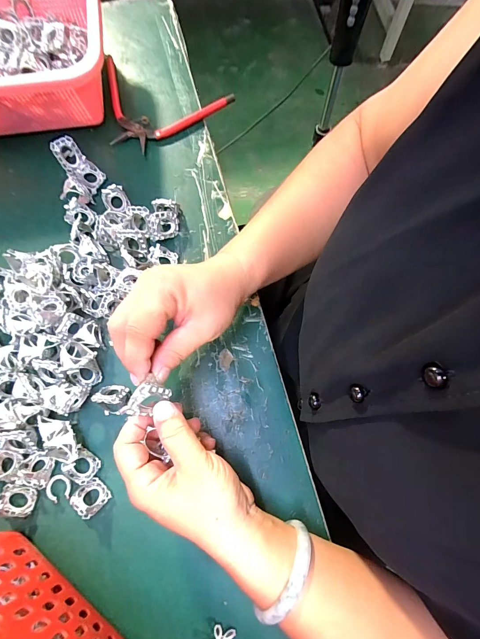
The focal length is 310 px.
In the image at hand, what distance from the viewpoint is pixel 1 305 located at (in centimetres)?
30.6

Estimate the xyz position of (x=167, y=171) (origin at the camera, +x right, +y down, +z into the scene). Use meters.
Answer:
(-0.081, -0.164, 0.388)

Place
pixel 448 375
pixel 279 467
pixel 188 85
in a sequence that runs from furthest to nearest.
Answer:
pixel 188 85 > pixel 279 467 > pixel 448 375

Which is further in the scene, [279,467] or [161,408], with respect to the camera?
[279,467]

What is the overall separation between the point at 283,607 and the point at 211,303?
0.21 m

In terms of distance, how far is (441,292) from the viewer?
0.15 metres

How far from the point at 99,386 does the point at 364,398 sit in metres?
0.24

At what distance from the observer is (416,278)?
16.2 cm

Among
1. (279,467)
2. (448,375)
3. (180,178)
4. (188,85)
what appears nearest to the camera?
(448,375)

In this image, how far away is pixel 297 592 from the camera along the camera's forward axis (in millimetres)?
174

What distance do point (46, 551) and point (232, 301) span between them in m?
0.27

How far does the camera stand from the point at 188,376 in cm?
30.0

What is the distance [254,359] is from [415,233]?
0.593ft

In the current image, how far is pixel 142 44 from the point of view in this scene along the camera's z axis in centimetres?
45.5

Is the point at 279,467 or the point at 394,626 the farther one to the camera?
the point at 279,467

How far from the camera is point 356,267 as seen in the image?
196 mm

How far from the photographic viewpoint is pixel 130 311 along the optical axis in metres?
0.21

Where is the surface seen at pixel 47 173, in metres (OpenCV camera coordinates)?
(-0.215, -0.158, 0.385)

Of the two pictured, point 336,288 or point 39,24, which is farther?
point 39,24

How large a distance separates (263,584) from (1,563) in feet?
0.61

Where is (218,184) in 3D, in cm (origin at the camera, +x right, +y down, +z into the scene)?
(-2.3, -14.7, 37.8)

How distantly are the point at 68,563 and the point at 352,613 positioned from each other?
0.23m

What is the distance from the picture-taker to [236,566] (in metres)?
0.18
